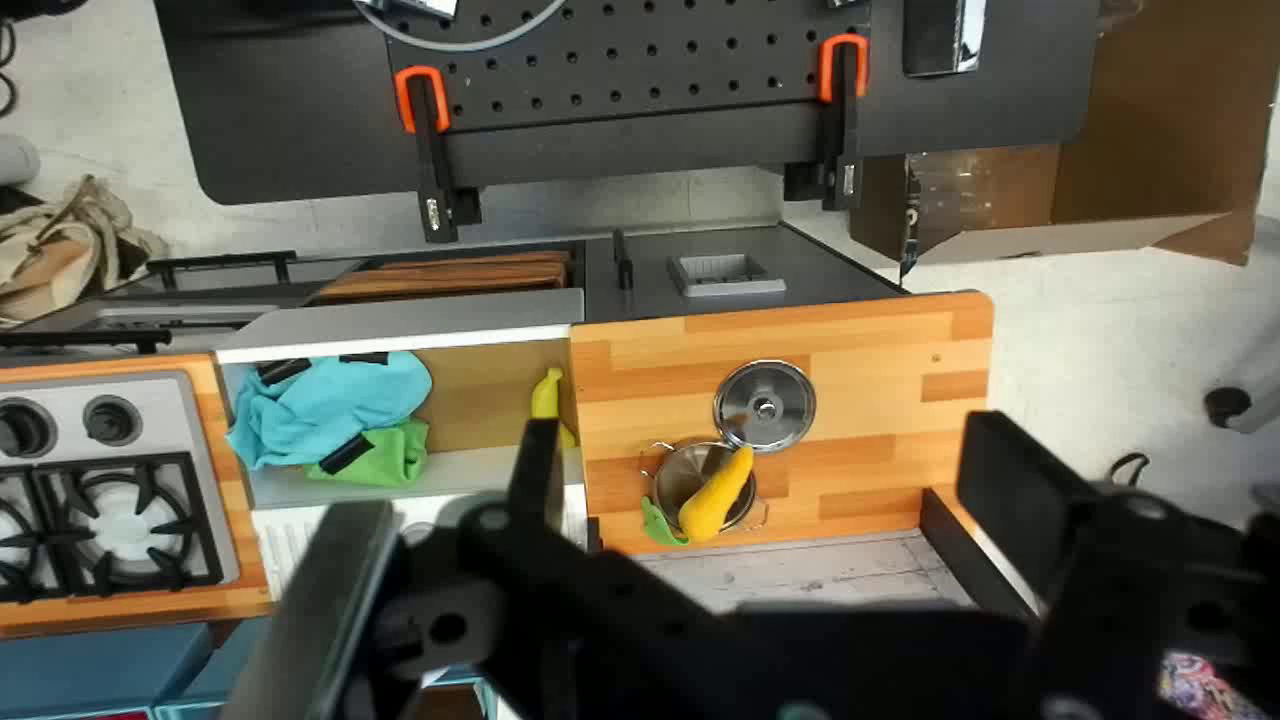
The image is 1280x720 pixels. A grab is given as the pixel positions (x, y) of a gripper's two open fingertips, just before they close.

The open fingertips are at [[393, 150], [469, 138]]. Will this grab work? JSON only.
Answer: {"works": true}

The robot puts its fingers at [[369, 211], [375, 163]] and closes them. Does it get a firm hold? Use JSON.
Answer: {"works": true}

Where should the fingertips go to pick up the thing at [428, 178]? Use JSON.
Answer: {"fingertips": [[379, 165], [386, 208]]}

